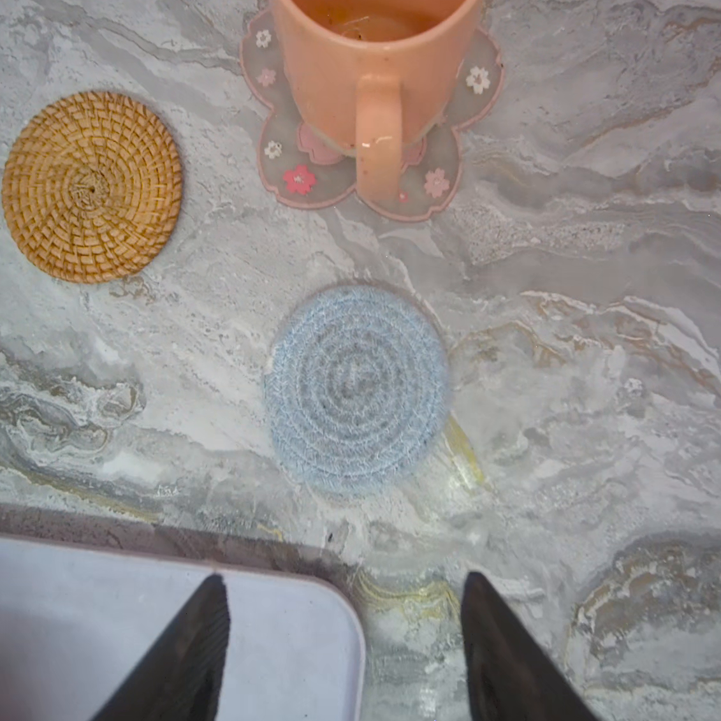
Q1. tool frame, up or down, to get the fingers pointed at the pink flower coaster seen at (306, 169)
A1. Up

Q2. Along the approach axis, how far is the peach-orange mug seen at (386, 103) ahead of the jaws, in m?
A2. 0.126 meters

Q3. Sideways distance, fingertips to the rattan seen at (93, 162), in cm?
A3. Left: 14.7 centimeters

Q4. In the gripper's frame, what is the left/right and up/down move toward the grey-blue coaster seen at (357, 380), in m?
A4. Right: 0.009 meters, down: 0.032 meters

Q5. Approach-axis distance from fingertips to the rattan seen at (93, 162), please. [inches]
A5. 8.3 inches

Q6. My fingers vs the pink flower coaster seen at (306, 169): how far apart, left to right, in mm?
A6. Left: 21 millimeters

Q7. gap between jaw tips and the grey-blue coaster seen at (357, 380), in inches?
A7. 6.0 inches

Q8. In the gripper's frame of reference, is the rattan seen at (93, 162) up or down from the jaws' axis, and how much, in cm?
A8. Up: 7.0 centimeters

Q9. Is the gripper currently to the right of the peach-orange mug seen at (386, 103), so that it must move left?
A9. No

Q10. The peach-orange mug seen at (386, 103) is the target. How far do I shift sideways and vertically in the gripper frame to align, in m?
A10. Right: 0.017 meters, up: 0.095 meters

